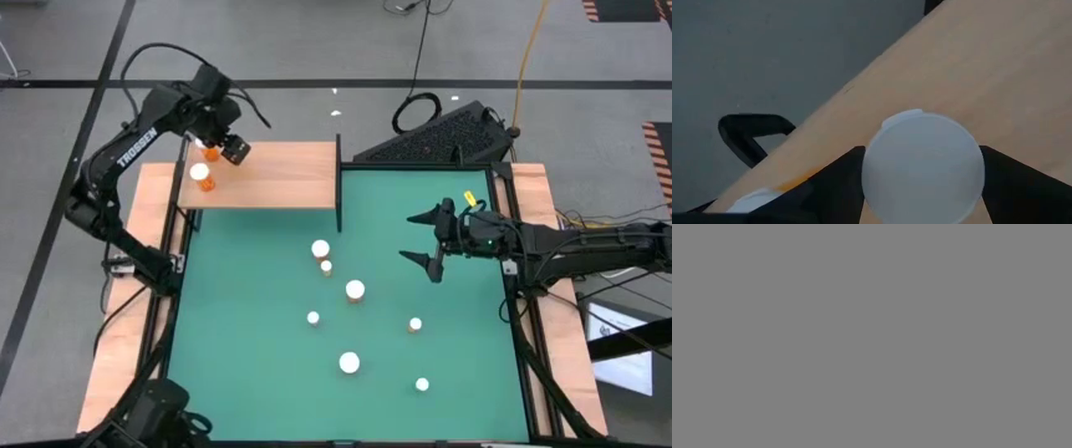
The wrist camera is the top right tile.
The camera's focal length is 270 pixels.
1. does the camera sit more than 1.7 inches from the white cap located at x=921, y=171
(A) No (B) Yes
B
2. How far does the camera sit from the point at x=900, y=203?
(A) 4 inches (B) 2 inches (C) 7 inches (D) 13 inches
A
3. The point at x=869, y=179: less than 2 inches from camera?
(A) Yes (B) No
B
